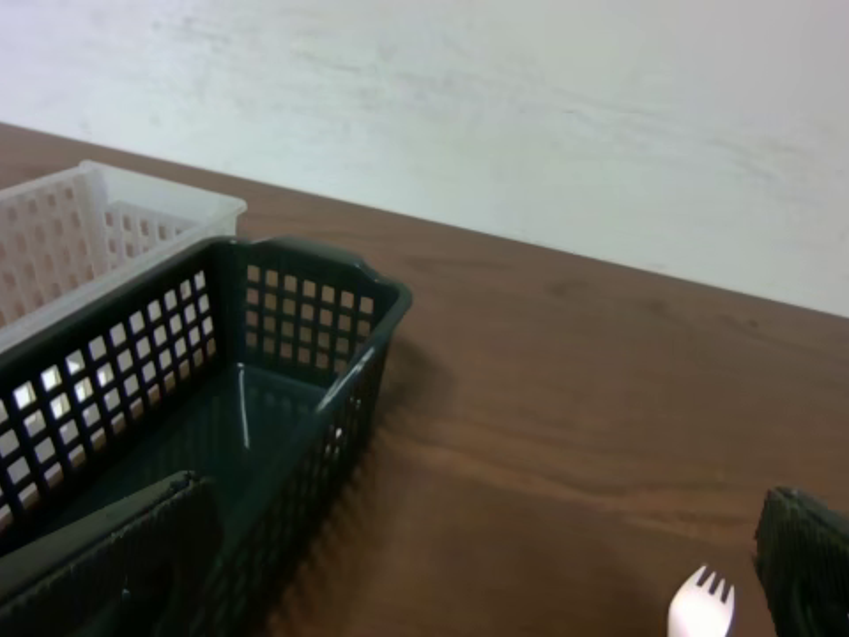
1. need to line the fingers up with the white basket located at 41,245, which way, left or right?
left
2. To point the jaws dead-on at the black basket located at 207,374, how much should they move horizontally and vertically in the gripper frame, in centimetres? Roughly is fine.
left: 17 cm; down: 10 cm
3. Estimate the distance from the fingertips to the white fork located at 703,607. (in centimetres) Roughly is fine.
24 cm
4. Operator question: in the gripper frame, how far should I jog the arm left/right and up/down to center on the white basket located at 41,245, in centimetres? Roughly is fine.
left: 28 cm; down: 4 cm
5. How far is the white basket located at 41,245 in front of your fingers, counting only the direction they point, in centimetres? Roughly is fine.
27 cm
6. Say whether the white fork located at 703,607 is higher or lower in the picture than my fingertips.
lower
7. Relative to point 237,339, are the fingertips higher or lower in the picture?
lower
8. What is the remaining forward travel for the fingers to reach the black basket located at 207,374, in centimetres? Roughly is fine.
23 cm
